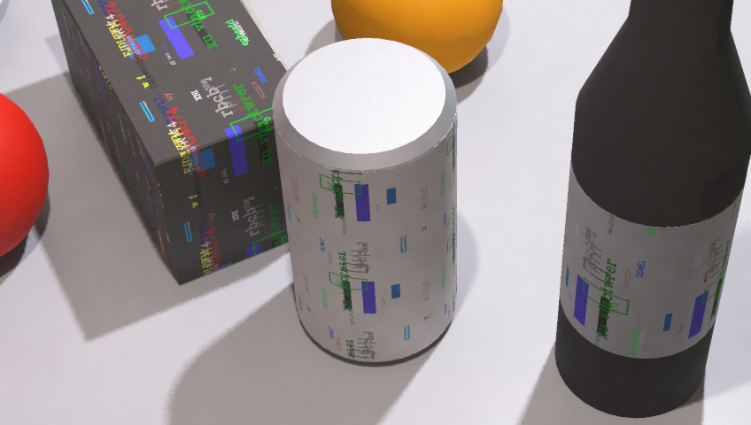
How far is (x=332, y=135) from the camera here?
54.1 cm

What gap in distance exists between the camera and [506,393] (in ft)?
2.02

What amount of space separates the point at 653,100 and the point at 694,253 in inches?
2.71

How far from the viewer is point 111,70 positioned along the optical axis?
634mm

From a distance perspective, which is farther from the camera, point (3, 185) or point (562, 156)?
point (562, 156)

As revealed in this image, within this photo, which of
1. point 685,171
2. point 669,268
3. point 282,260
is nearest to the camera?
point 685,171

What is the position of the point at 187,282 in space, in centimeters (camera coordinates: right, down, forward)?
(-7.9, 2.9, 65.6)

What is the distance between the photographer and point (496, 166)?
0.69 metres

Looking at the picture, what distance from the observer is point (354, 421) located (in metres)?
0.61

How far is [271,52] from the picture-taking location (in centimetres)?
63.7

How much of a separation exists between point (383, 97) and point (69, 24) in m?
0.18

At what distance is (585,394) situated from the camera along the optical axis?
0.61m

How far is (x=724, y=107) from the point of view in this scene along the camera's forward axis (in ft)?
1.62

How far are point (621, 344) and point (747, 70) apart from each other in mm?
211

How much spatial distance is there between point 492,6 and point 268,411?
0.21 metres

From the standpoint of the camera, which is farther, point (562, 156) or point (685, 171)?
point (562, 156)

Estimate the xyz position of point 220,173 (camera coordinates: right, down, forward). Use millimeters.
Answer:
(-61, -16, 619)
